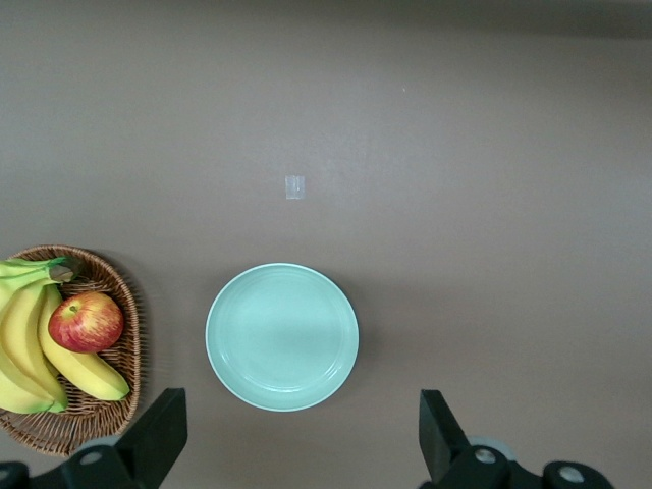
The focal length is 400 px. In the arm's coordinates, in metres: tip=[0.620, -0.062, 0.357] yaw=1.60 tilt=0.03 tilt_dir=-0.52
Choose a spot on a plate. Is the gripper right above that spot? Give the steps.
Plate: at (281, 325)
Spot straight below the gripper: (326, 264)
Error right in the image ~ -0.060 m
Error up in the image ~ -0.079 m
Image right, in the arm's axes = (cos(yaw), sin(yaw)) = (cos(1.60), sin(1.60)) = (-0.029, 1.000)
Image up, in the arm's axes = (-sin(yaw), cos(yaw)) = (-1.000, -0.029)
Move = error right * image right + error up * image up = -0.060 * (-0.029, 1.000) + (-0.079) * (-1.000, -0.029) = (0.081, -0.058) m
New position = tip + move = (0.620, -0.062) + (0.081, -0.058) = (0.701, -0.120) m
Length of the move = sqrt(0.081**2 + (-0.058)**2) = 0.100 m
Lined up (within 0.02 m)? 0.100 >= 0.02, so no
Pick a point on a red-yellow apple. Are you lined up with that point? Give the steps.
Red-yellow apple: at (87, 323)
Spot straight below the gripper: (326, 264)
Error right in the image ~ -0.282 m
Error up in the image ~ -0.055 m
Image right, in the arm's axes = (cos(yaw), sin(yaw)) = (cos(1.60), sin(1.60)) = (-0.029, 1.000)
Image up, in the arm's axes = (-sin(yaw), cos(yaw)) = (-1.000, -0.029)
Move = error right * image right + error up * image up = -0.282 * (-0.029, 1.000) + (-0.055) * (-1.000, -0.029) = (0.063, -0.280) m
New position = tip + move = (0.620, -0.062) + (0.063, -0.280) = (0.683, -0.342) m
Length of the move = sqrt(0.063**2 + (-0.280)**2) = 0.287 m
Lined up (within 0.02 m)? 0.287 >= 0.02, so no
